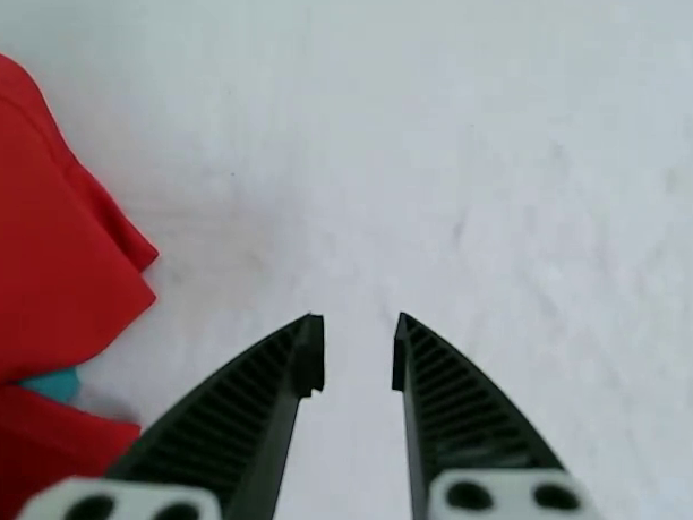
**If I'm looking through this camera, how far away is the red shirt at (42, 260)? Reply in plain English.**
The camera sees the red shirt at (42, 260) at a depth of 6 in.

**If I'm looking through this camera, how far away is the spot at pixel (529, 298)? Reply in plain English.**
The camera sees the spot at pixel (529, 298) at a depth of 7 in.

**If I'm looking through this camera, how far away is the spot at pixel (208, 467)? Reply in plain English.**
The camera sees the spot at pixel (208, 467) at a depth of 3 in.

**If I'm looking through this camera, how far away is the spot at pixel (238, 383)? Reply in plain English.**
The camera sees the spot at pixel (238, 383) at a depth of 4 in.

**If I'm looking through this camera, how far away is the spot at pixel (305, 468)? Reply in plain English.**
The camera sees the spot at pixel (305, 468) at a depth of 7 in.

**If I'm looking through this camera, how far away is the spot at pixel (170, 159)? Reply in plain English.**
The camera sees the spot at pixel (170, 159) at a depth of 8 in.

